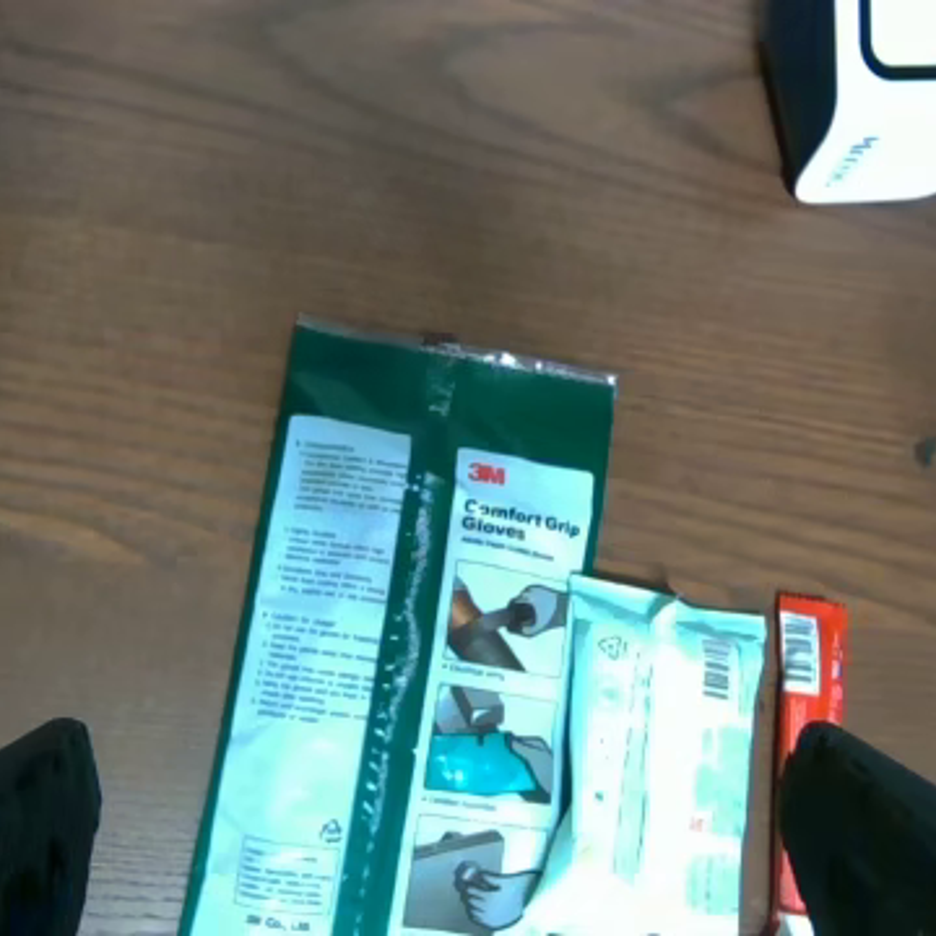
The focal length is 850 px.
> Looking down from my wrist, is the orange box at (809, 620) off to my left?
No.
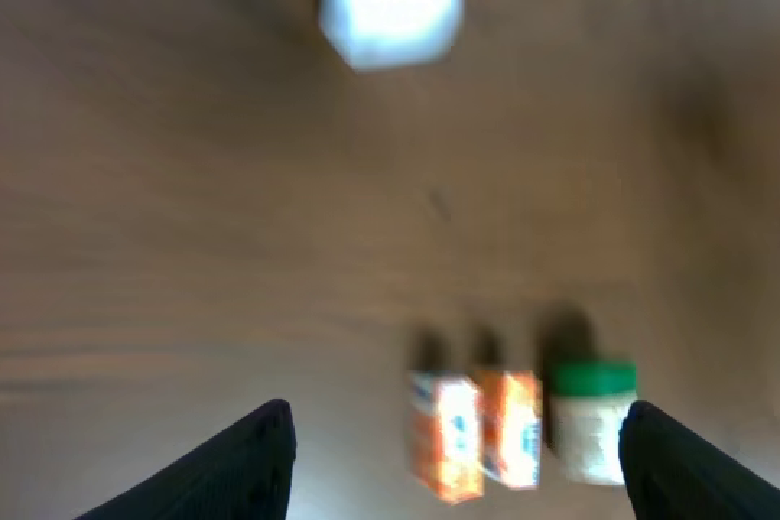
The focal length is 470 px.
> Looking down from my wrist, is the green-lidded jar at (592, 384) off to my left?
No.
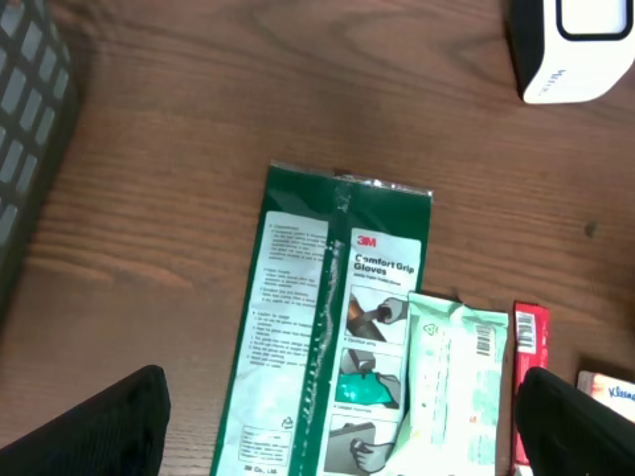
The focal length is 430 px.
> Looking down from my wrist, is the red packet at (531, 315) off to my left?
No.
